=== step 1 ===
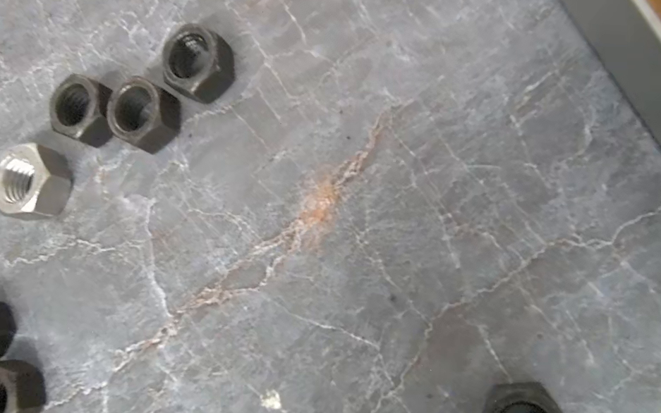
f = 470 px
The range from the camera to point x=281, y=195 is 15.6 cm.
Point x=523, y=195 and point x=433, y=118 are 3.4 cm apart.
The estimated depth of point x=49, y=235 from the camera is 18.2 cm.
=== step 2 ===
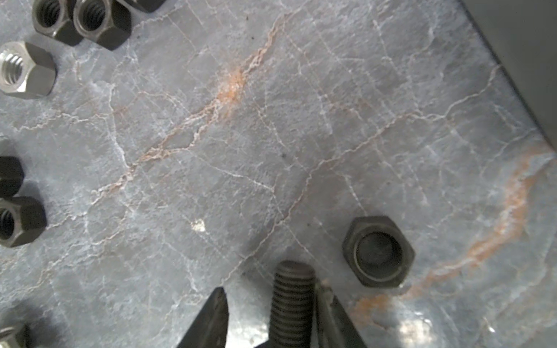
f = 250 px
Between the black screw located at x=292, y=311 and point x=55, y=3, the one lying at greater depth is point x=55, y=3.
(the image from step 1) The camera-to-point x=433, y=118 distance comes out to 14.6 cm.
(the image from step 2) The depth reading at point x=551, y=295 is 9.0 cm.
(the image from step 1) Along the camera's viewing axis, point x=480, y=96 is 14.3 cm out.
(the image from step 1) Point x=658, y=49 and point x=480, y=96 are 4.6 cm apart.
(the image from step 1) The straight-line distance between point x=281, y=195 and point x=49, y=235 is 9.4 cm.
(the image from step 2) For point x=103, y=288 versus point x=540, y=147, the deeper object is point x=103, y=288.
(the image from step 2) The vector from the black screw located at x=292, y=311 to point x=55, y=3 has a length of 17.0 cm.
